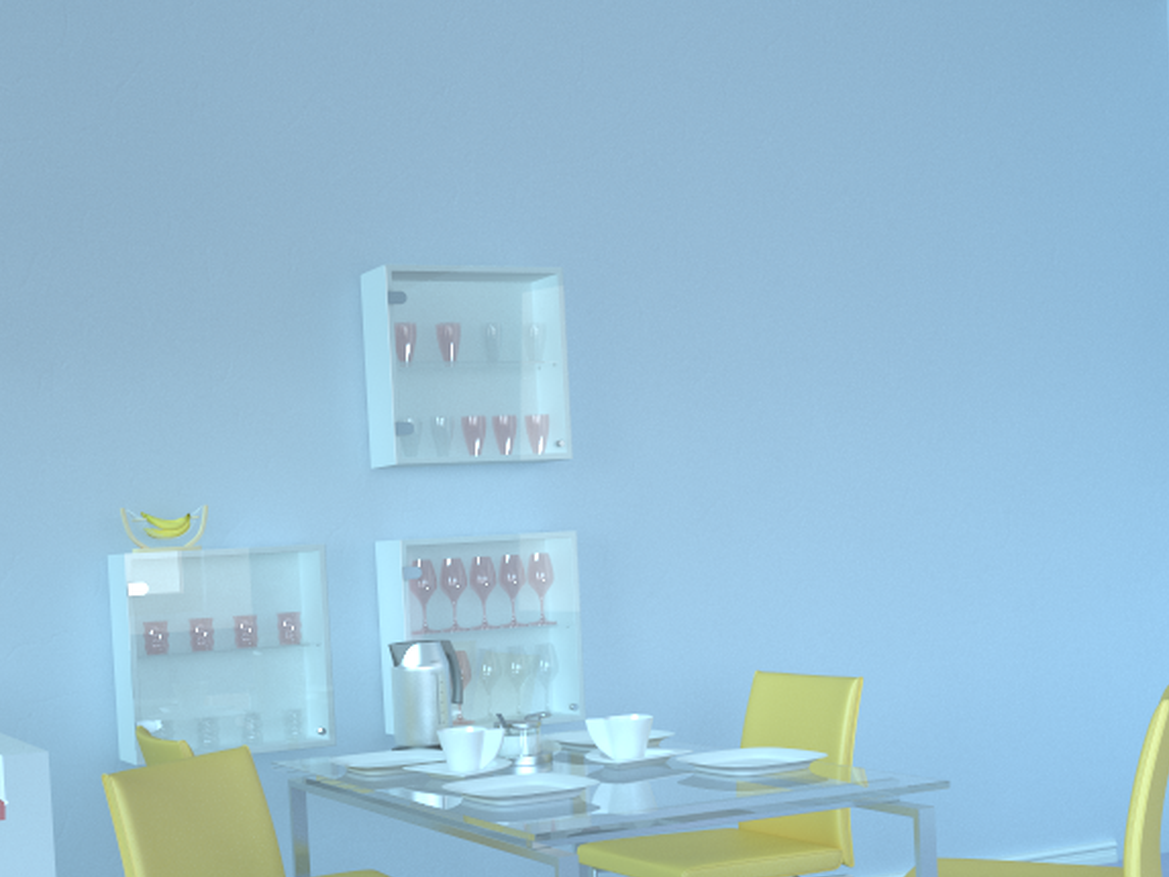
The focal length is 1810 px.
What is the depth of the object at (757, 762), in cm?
310.6
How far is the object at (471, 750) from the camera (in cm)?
318.9
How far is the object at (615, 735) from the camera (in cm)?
326.6
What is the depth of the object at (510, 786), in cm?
291.3
